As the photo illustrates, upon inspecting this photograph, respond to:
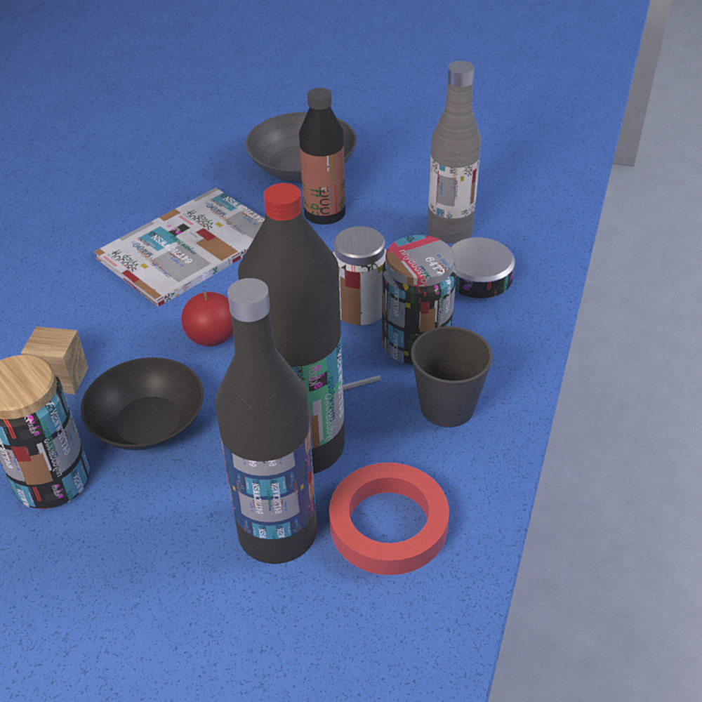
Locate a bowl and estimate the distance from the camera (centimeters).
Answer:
[142,403], 102.1 centimeters

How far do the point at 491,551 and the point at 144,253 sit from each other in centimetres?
59.5

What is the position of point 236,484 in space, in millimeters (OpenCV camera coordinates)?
(-99, 115, 811)

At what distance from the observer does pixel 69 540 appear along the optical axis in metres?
0.90

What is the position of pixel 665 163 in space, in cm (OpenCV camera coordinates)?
(85.4, -51.1, 256.0)

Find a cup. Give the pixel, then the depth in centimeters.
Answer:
(450, 363), 101.2 centimeters

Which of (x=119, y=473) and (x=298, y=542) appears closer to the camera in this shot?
(x=298, y=542)

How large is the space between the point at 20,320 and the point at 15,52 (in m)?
0.72

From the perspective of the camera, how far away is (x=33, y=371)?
33.75 inches

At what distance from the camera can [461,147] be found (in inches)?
44.18

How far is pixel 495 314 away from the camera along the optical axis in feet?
3.67

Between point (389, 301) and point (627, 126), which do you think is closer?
point (389, 301)

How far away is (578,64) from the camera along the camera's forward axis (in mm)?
1560

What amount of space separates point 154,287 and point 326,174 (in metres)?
0.26

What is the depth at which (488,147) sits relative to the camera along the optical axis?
138.2 centimetres

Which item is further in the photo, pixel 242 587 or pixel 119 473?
pixel 119 473

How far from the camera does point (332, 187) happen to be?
121.6 centimetres

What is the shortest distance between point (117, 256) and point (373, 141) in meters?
0.43

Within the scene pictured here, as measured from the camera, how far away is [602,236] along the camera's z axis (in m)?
2.33
